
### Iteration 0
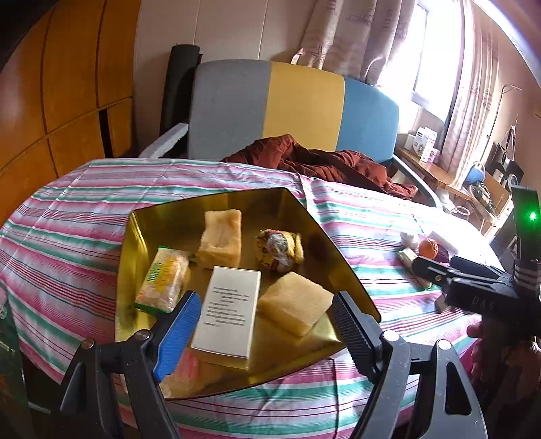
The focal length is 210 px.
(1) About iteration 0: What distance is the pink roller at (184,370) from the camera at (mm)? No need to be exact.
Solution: Approx. 164mm.
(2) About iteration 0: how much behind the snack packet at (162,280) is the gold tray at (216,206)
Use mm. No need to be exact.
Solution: Approx. 111mm.

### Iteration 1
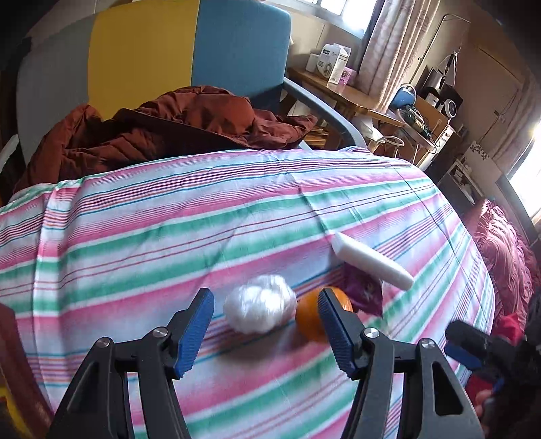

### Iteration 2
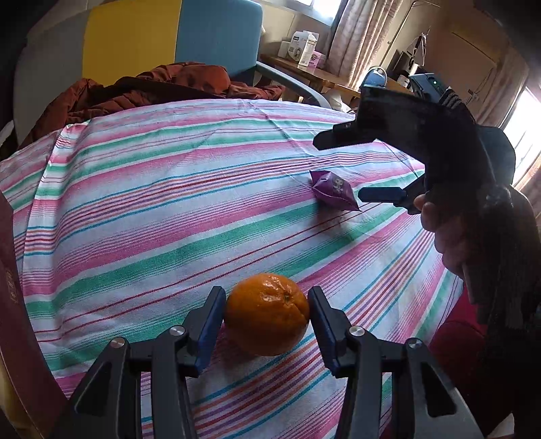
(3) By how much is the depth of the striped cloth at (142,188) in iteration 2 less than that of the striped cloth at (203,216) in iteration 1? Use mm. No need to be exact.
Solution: 51mm.
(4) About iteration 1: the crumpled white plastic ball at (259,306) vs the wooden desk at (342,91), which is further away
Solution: The wooden desk.
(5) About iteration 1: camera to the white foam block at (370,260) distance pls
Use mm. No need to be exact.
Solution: Approx. 184mm.
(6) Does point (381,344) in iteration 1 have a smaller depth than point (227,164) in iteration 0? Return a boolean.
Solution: True
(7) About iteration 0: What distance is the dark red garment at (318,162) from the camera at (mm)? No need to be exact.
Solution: Approx. 640mm.
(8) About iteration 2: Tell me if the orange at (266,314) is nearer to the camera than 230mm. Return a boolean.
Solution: True
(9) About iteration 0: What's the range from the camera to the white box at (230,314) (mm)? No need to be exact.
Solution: Approx. 180mm.
